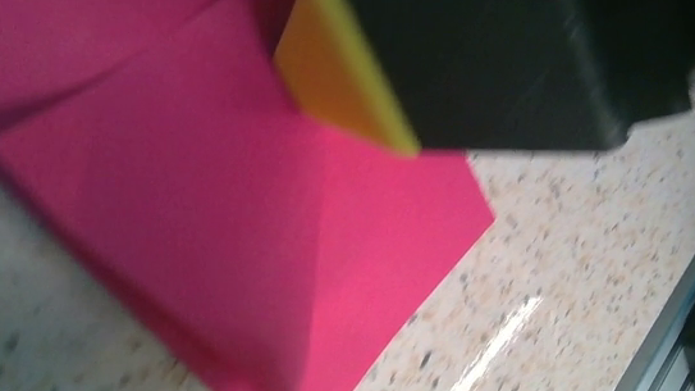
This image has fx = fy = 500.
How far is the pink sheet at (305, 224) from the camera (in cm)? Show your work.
Actual size ≈ 9.2 cm
Edges: (135, 40), (399, 327)
Size in the image = √((399 - 135)² + (327 - 40)²) = 390 px
Depth = focal length · actual size / size in the image = 500 · 9.2 / 390 = 11.8 cm
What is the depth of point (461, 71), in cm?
8.0
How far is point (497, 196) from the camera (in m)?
0.16
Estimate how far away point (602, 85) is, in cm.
7.7
